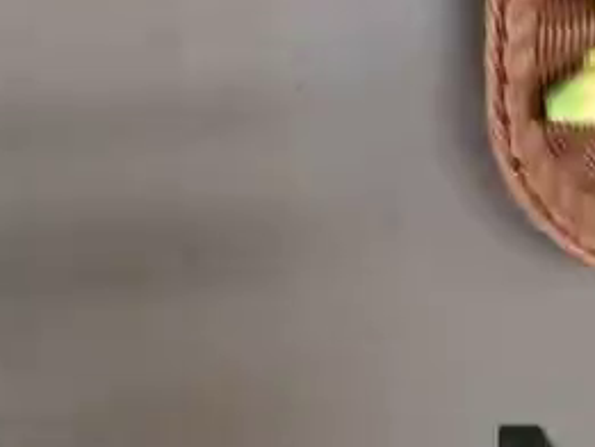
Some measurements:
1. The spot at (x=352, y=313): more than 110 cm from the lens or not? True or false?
false
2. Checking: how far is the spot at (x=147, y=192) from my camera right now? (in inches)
roughly 24.0 in
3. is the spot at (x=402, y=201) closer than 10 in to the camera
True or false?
false
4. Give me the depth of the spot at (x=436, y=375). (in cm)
roughly 63.7 cm
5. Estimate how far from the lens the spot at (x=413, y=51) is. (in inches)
roughly 22.9 in
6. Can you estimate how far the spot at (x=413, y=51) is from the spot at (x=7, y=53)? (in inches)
roughly 10.8 in
